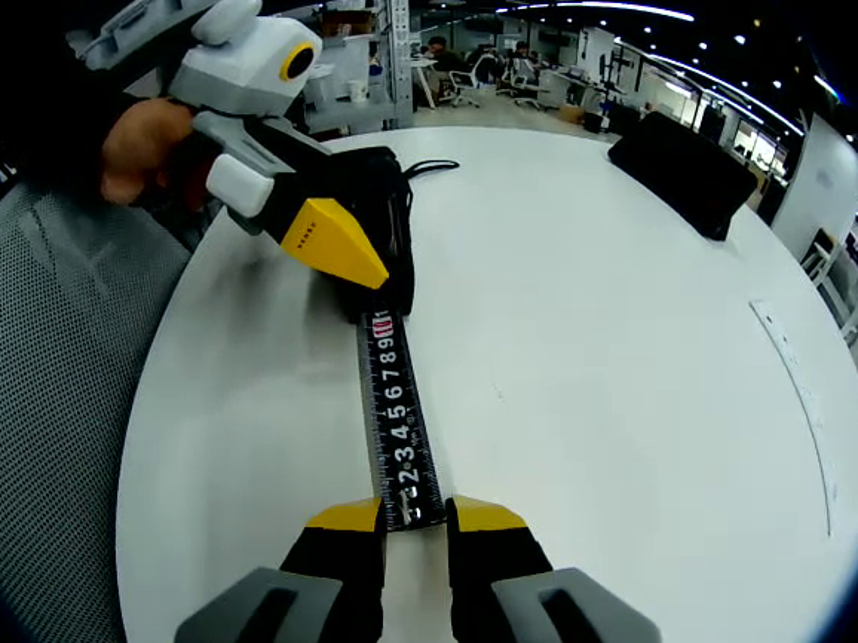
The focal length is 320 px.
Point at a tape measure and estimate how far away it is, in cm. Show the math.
Position in the image: (400, 450)
Edges: (367, 427), (422, 414)
Size in pixels = √((422 - 367)² + (427 - 414)²) = 57 px
Actual size ≈ 2.4 cm
Distance from the camera = focal length × actual size / size in pixels = 320 × 2.4 / 57 = 13.5 cm
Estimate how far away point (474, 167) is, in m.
0.316
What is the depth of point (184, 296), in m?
0.216
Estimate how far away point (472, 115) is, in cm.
283.6
